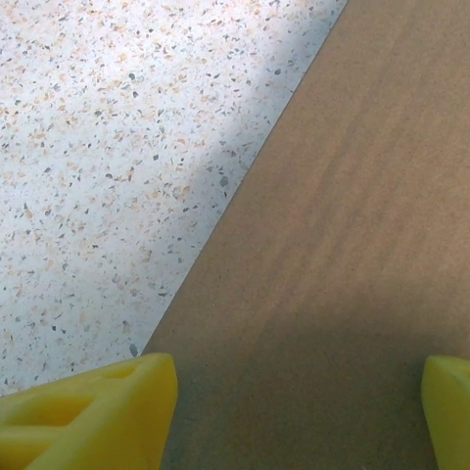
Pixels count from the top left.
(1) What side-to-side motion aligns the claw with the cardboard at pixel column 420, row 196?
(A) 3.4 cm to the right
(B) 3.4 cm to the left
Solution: A
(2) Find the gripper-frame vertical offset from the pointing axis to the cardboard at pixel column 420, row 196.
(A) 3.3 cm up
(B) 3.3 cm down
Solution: A
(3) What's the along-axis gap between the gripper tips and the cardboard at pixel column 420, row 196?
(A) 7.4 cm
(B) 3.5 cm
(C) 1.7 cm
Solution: B
